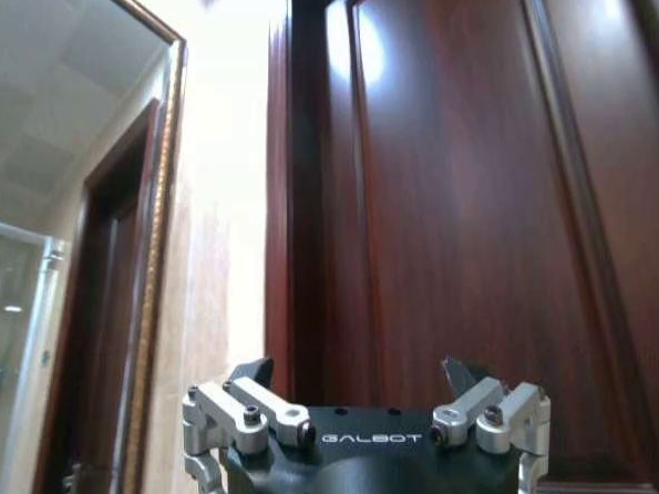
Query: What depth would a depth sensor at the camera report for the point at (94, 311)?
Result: 1.74 meters
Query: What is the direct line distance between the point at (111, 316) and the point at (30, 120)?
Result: 0.76 meters
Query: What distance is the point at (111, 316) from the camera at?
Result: 1.63 meters
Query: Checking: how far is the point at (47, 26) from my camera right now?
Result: 1.39 meters
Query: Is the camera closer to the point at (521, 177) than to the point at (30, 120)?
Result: yes
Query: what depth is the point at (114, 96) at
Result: 1.71 meters
